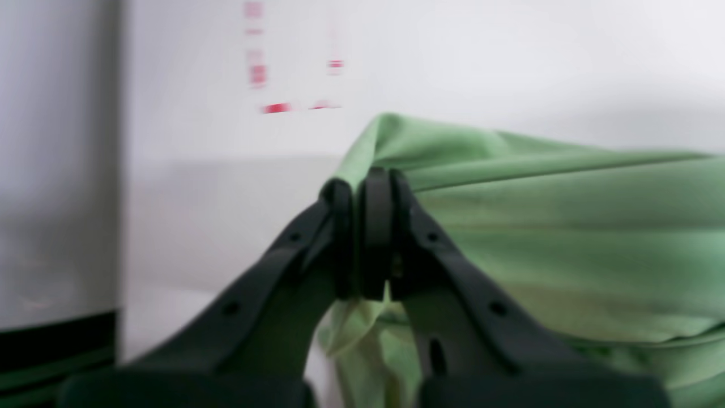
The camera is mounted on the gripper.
The spot at pixel (98, 132) is how far from the camera in metres? Number only. Answer: 0.404
Who's farther from the camera here, the spot at pixel (43, 315) or the spot at pixel (170, 239)? Answer: spot at pixel (43, 315)
Is the spot at pixel (46, 171) less than 0.2 m from the camera? Yes or no? Answer: no
I'd like the distance from the camera to the spot at pixel (494, 62). (Unit: metres) Number only. Answer: 0.253
If I'm looking through this camera, how far away is the spot at pixel (87, 149) in metres? Number only. Answer: 0.395
From this vantage point, how far off is the spot at pixel (153, 323) in metres? Number only. Answer: 0.299
